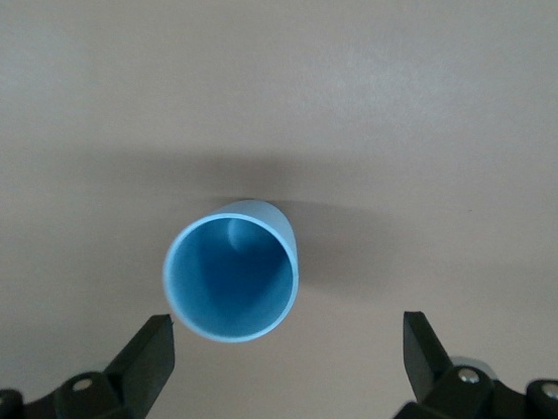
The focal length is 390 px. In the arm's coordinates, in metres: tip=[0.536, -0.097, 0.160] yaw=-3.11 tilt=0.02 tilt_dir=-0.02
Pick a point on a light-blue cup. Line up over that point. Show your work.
Light-blue cup: pixel (232, 263)
Going straight down, the gripper lands at: (297, 267)
Gap right in the image: about -0.058 m
Gap up in the image: about -0.026 m
Image right, in the arm's axes = (cos(yaw), sin(yaw)) = (cos(-3.11), sin(-3.11)) = (-1.000, -0.032)
Image up, in the arm's axes = (-sin(yaw), cos(yaw)) = (0.032, -1.000)
Move = gap right * image right + gap up * image up = -0.058 * (-1.000, -0.032) + (-0.026) * (0.032, -1.000) = (0.057, 0.028) m
New position = tip + move = (0.536, -0.097) + (0.057, 0.028) = (0.593, -0.069) m
Distance to move = sqrt(0.057^2 + 0.028^2) = 0.064 m
Lined up before moving (within 0.02 m)? 0.064 >= 0.02, so no
